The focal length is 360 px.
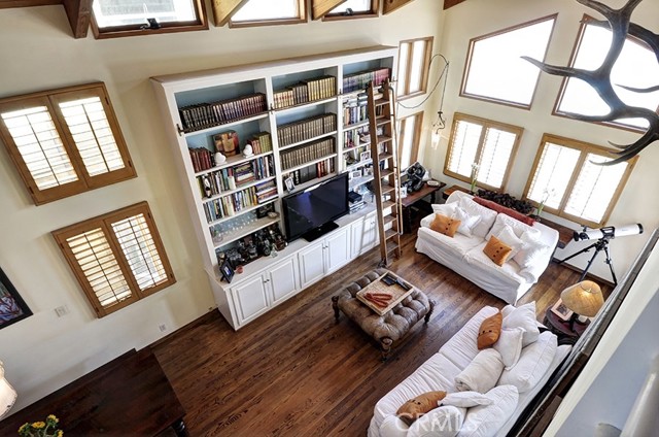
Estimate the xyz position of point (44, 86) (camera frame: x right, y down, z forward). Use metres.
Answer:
(-2.32, -1.08, 2.91)

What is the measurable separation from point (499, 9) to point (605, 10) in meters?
4.27

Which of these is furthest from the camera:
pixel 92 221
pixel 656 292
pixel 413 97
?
pixel 413 97

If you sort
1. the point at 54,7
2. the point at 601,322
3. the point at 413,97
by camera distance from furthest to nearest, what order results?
the point at 413,97 → the point at 54,7 → the point at 601,322

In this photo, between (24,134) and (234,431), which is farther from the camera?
(234,431)

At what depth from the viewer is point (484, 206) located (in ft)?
19.0

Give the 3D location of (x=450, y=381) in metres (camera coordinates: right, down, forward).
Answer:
(1.18, 1.60, 3.49)

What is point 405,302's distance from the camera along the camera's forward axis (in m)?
4.44

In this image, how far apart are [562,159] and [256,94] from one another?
4.46 metres

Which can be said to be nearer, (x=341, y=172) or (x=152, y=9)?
(x=152, y=9)

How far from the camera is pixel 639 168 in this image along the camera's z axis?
4578 mm

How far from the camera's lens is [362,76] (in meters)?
4.91

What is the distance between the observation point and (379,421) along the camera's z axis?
318 centimetres

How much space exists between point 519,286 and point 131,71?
16.7ft

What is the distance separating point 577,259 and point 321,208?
4021mm

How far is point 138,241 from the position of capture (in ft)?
12.6

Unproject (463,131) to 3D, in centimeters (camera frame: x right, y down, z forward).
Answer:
(236, -153, 628)

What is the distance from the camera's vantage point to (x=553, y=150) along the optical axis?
5.32 m

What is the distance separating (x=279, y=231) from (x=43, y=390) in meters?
3.07

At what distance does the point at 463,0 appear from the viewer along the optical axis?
539cm

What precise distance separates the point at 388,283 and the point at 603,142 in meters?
3.47

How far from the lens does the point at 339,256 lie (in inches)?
217

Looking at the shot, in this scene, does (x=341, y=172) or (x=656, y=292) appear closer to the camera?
(x=656, y=292)
